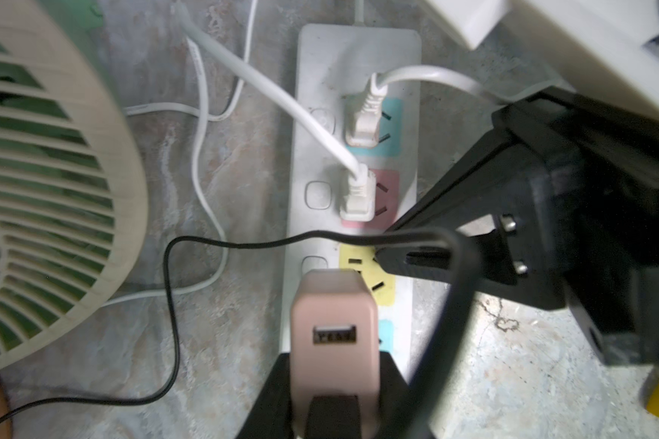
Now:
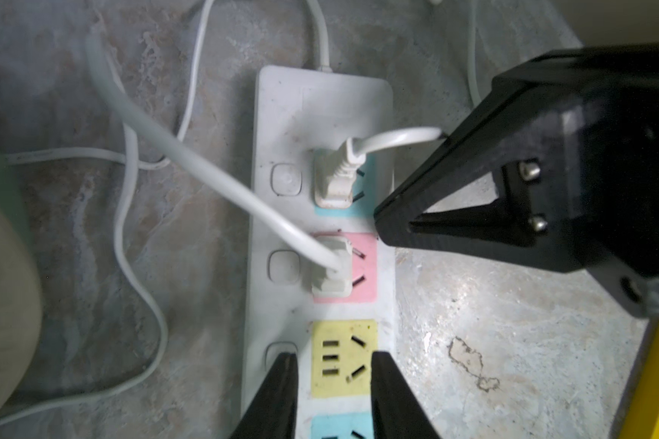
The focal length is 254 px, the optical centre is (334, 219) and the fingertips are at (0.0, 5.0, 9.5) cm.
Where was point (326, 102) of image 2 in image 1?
[358, 54]
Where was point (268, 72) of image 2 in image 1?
[308, 29]
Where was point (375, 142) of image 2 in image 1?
[397, 73]
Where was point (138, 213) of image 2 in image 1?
[206, 156]
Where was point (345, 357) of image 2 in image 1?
[367, 273]
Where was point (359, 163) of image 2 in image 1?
[381, 95]
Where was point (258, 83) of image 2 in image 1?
[300, 40]
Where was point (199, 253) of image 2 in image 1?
[251, 190]
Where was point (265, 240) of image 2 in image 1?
[303, 172]
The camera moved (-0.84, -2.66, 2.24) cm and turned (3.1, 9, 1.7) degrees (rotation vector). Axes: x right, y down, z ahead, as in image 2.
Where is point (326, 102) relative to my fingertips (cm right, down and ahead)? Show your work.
In image 1: (358, 54)
Lens distortion: small, but non-square pixels can throw off triangulation
Depth: about 14.1 cm
Right of the camera: about -0.5 cm
Down from the camera: about -6.1 cm
Offset = (right, down, depth) - fingertips = (-0.5, -6.1, 14.1) - (0.0, 5.0, 9.5) = (-0.5, -11.1, 4.6) cm
Is that point where the fingertips would close? no
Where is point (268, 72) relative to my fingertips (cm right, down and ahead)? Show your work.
In image 1: (308, 29)
Lens distortion: small, but non-square pixels can throw off triangulation
Depth: about 13.8 cm
Right of the camera: about -3.6 cm
Down from the camera: about -7.5 cm
Offset = (right, down, depth) - fingertips = (-3.6, -7.5, 13.8) - (0.0, 5.0, 9.5) = (-3.6, -12.5, 4.3) cm
Is that point where the fingertips would close? no
